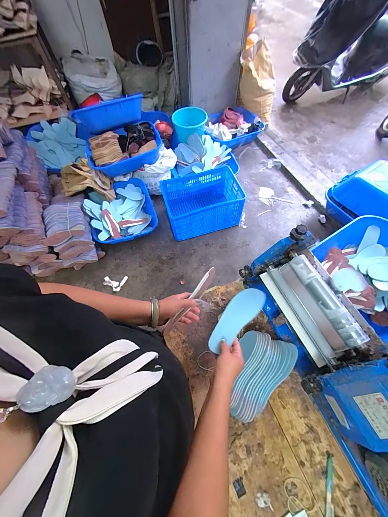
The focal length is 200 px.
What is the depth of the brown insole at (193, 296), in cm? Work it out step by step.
Opposite edges: (215, 269), (163, 334)
Real size: about 22.4 cm
Size in pixels = sqrt((215 - 163)^2 + (334 - 269)^2) = 83 px
Distance = focal length * real size / size in pixels = 200 * 22.4 / 83 = 54.0 cm
